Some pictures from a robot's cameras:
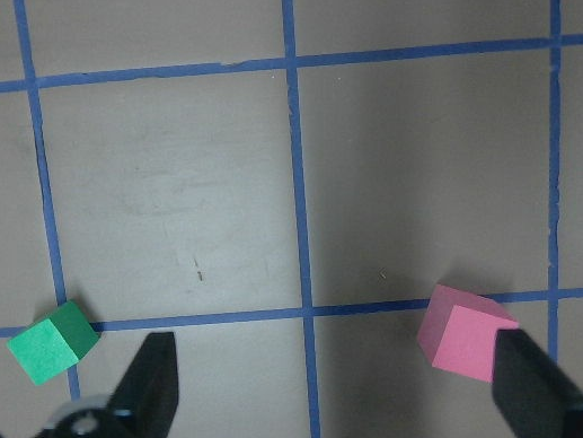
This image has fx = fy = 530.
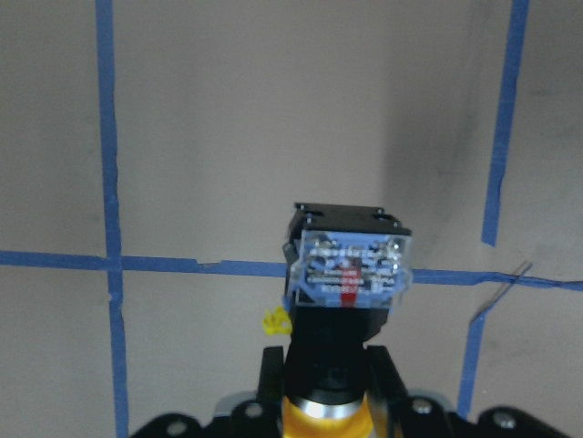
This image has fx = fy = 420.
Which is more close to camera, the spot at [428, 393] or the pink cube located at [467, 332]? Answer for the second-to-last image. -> pink cube located at [467, 332]
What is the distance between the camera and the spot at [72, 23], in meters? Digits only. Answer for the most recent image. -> 0.246
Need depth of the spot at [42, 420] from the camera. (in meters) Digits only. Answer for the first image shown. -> 0.539
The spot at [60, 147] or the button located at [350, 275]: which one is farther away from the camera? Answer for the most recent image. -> spot at [60, 147]
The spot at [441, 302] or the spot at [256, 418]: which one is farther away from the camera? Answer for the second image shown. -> spot at [441, 302]
